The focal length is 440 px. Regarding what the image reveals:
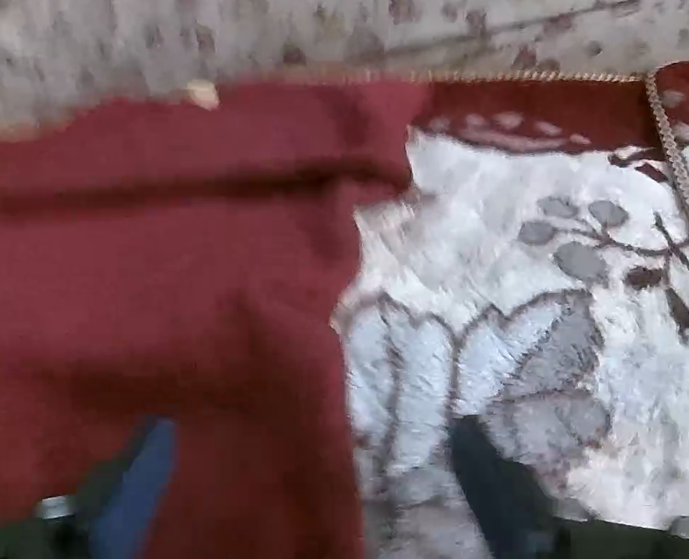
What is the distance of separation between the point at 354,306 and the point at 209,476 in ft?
0.310

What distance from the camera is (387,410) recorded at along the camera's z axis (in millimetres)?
163

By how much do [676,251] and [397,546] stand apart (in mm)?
214

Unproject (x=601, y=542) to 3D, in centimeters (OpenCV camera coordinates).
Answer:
(4.7, 4.6, 5.9)

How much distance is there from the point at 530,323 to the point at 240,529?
0.142 meters

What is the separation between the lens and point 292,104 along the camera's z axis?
282 millimetres

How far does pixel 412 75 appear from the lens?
0.373 metres

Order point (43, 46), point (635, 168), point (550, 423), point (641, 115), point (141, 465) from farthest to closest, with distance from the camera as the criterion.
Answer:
1. point (43, 46)
2. point (641, 115)
3. point (635, 168)
4. point (550, 423)
5. point (141, 465)

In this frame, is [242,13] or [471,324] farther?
[242,13]

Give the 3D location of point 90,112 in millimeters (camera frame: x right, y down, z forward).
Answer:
(-249, -172, 365)

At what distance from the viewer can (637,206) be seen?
22.8cm

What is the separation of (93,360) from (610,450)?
0.721 feet

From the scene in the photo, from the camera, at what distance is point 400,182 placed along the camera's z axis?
0.734 feet

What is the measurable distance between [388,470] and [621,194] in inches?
8.68

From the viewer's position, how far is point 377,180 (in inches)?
8.76

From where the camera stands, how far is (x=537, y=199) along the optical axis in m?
0.237

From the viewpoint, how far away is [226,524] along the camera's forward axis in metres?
0.135

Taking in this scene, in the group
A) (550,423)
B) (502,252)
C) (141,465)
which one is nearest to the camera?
(141,465)

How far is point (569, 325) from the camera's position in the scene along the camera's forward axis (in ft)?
0.569

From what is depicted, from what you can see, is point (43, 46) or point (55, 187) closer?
point (55, 187)

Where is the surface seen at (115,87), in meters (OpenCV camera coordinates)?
(-0.258, -0.226, 0.425)

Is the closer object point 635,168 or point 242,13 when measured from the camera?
point 635,168

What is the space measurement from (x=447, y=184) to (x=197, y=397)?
180 millimetres
